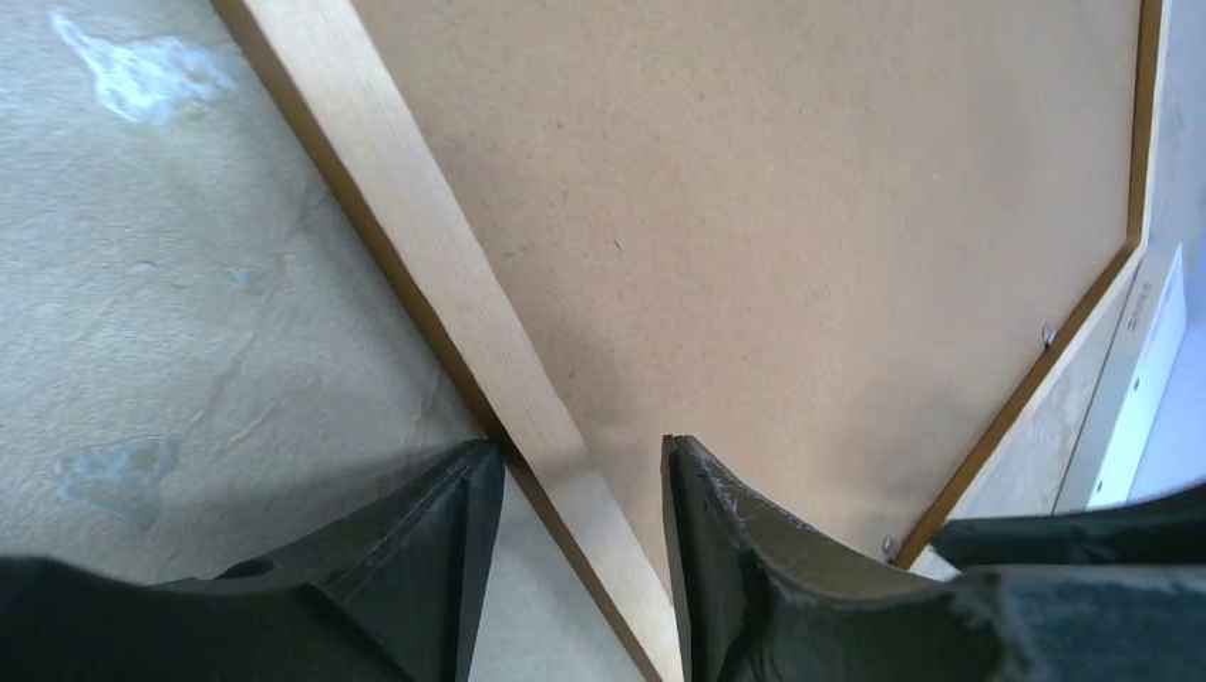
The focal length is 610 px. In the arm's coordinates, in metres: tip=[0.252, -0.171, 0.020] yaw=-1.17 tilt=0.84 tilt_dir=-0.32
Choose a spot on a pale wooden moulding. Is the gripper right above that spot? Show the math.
Pale wooden moulding: pixel (427, 242)
Spot straight below the gripper: (574, 446)
Gap right in the image: about -0.035 m
Gap up in the image: about 0.052 m
Image right, in the arm's axes = (cos(yaw), sin(yaw)) = (cos(-1.17), sin(-1.17)) = (0.390, -0.921)
Image up, in the arm's axes = (-sin(yaw), cos(yaw)) = (0.921, 0.390)
Move = gap right * image right + gap up * image up = -0.035 * (0.390, -0.921) + 0.052 * (0.921, 0.390) = (0.034, 0.053) m
Goal = tip + move = (0.252, -0.171) + (0.034, 0.053) = (0.286, -0.118) m
Length of the move = sqrt(0.034^2 + 0.053^2) = 0.063 m
Lined up (within 0.02 m)? 0.063 >= 0.02, so no
